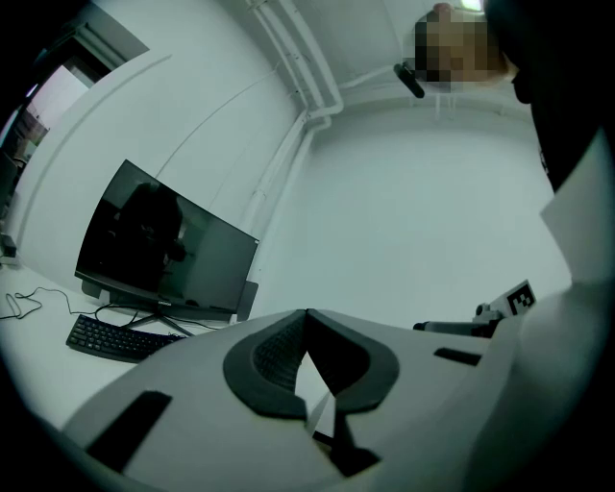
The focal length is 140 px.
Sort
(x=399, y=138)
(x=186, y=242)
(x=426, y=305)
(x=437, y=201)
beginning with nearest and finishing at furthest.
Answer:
1. (x=186, y=242)
2. (x=426, y=305)
3. (x=437, y=201)
4. (x=399, y=138)

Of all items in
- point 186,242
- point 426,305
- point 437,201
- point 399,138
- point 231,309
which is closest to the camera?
point 186,242

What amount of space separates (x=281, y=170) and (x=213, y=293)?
3.416 feet

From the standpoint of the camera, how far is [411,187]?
917mm

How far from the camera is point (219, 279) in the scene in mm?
525

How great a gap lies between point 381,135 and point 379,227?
1.139 meters

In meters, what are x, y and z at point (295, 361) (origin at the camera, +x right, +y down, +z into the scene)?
(-0.009, 0.082, 0.085)

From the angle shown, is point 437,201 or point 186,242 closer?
point 186,242

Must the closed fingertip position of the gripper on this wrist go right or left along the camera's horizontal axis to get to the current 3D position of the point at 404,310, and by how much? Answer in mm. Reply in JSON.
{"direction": "right", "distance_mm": 532}

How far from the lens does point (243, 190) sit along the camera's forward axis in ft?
2.801

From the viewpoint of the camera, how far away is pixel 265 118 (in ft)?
2.950

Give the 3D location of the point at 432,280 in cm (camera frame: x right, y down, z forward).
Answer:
(71.8, 20.5, 66.8)

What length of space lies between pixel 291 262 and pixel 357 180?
899 millimetres

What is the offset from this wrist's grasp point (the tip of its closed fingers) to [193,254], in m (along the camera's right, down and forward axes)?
(-0.415, -0.019, 0.328)

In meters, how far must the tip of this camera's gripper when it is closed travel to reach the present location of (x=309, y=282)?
0.918

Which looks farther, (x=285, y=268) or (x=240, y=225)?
(x=285, y=268)

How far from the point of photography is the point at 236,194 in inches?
32.17

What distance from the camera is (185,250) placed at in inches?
16.30

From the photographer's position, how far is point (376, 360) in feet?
0.156

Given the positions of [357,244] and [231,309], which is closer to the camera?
[231,309]

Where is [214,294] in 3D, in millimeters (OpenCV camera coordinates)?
(-373, 202, 507)

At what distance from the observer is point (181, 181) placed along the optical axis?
0.527 meters

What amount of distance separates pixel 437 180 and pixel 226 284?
4.992ft

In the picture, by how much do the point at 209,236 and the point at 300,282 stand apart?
2.300 feet

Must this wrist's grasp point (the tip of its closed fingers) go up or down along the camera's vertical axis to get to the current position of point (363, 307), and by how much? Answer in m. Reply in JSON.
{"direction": "down", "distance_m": 0.325}

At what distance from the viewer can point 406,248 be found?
2.624ft

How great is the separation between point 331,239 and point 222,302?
0.793 metres
